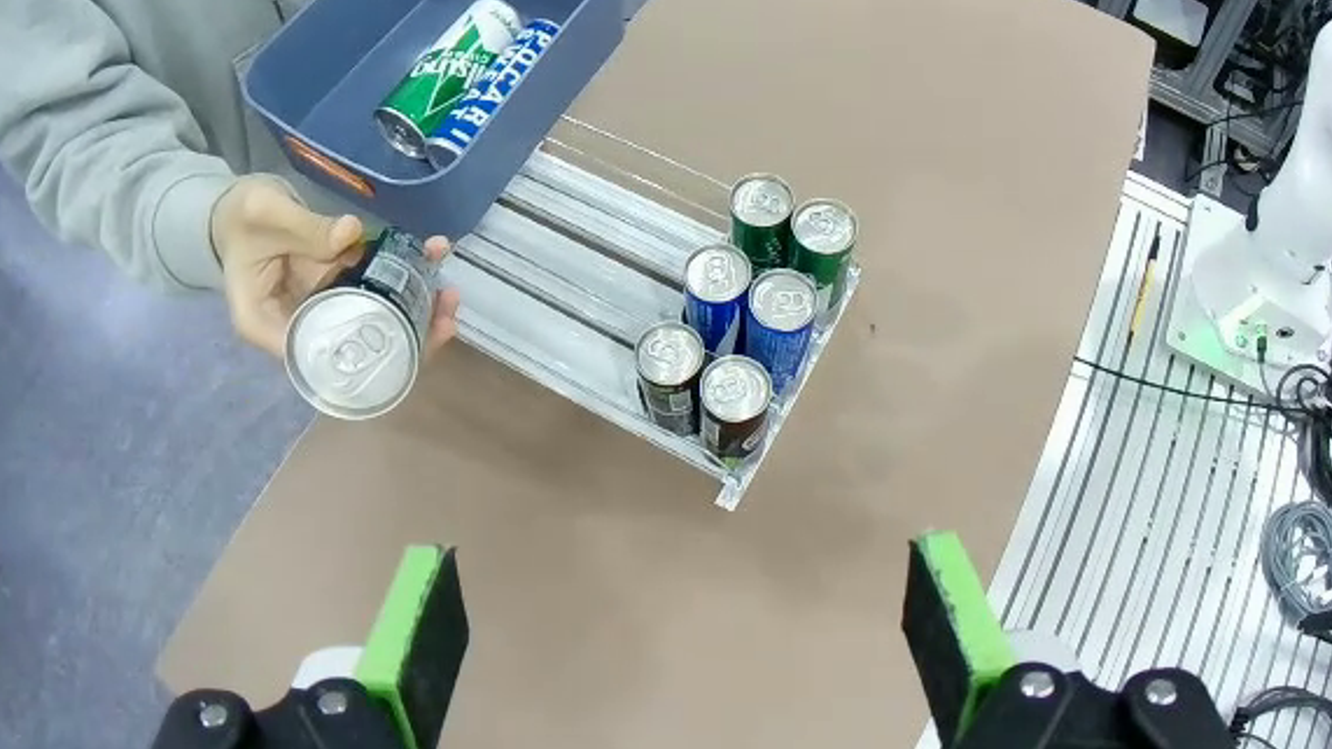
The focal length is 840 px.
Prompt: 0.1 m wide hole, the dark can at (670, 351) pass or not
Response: yes

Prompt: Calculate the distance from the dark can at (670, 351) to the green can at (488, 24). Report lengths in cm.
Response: 27.6 cm

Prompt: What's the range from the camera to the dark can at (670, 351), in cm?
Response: 61.2 cm

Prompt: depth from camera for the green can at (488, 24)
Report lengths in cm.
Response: 58.5 cm

